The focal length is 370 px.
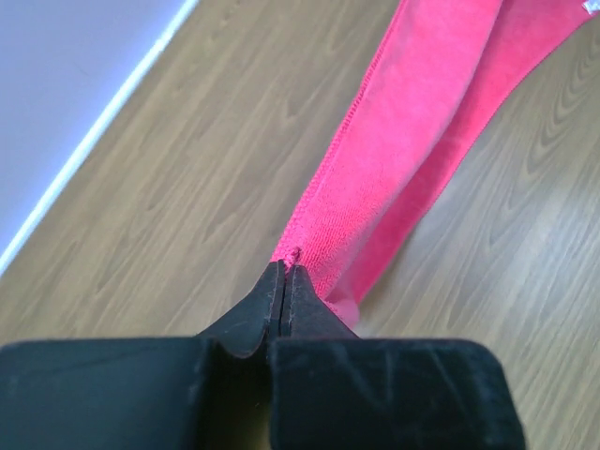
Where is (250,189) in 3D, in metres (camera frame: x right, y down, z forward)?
(-0.064, -0.050, 0.454)

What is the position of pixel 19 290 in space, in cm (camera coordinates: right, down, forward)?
(-38.1, 8.0, 48.7)

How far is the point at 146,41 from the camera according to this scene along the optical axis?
0.534m

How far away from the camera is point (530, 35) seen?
0.415 metres

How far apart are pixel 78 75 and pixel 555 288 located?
2.027 ft

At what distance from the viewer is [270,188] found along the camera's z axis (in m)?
0.449

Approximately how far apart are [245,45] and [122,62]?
179 millimetres

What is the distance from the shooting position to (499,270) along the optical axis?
37.6 centimetres

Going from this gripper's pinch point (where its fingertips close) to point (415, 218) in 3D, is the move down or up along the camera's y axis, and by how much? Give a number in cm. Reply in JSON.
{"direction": "up", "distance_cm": 2.9}

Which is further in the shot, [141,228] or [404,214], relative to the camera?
[141,228]

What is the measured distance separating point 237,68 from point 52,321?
41.1 centimetres

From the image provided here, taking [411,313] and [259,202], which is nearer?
[411,313]

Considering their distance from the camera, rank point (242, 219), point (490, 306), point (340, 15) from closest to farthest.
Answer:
1. point (490, 306)
2. point (242, 219)
3. point (340, 15)

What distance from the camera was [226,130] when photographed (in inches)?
18.93

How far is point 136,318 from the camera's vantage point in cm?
44.4

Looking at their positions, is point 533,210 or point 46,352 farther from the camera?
point 533,210

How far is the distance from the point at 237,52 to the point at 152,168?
0.199 metres

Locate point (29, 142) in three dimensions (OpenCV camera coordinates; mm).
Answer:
(-352, -114, 467)

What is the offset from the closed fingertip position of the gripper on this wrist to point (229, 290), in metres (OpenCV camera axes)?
(-0.080, 0.054, 0.279)

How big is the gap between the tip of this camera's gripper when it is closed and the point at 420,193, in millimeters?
291

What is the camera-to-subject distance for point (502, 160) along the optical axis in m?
0.402

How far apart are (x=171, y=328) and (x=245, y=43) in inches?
15.44

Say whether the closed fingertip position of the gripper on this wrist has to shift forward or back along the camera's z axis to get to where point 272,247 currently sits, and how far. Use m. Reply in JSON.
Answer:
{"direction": "forward", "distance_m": 0.281}

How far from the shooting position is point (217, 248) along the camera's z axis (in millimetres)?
444

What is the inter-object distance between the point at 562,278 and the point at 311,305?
36.9cm

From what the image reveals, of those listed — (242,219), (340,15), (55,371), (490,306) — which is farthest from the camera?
(340,15)

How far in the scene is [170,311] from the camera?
437 mm
